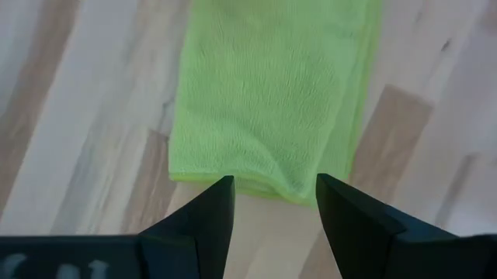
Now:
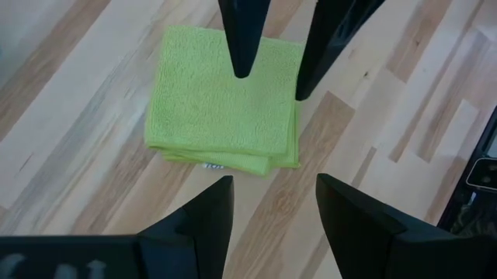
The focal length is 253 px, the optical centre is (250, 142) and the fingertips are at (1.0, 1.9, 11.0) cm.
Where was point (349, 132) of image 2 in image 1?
[428, 138]
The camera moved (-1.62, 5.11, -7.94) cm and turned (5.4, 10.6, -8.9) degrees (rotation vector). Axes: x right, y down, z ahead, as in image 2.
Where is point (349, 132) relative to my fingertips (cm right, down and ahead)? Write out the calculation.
In image 1: (428, 138)
Lens distortion: small
With the camera's turn undone = (428, 138) rotated by (-5.4, -10.6, 8.9) degrees = (364, 183)
Disparity in y = 183 - 132 = 51 px
Pixels from centre = 183 - 142 = 41 px
Depth = (focal length * move down - pixels from centre * move ahead) / disparity = (253 * 5.11 - 41 * (-7.94)) / 51 = (1292.83 - (-325.54)) / 51 = 1618.37 / 51 = 31.7 cm
Right of the camera = (x - centre x) * depth / focal length = (349 - 250) * 31.7 / 253 = 12.4 cm
Down from the camera = (y - centre y) * depth / focal length = (132 - 142) * 31.7 / 253 = -1.3 cm
From the fingertips = (right, down, depth) - fingertips = (12.4, -1.3, 31.7) - (1.0, 1.9, 11.0) = (11.4, -3.2, 20.7) cm
Between the fingers? no
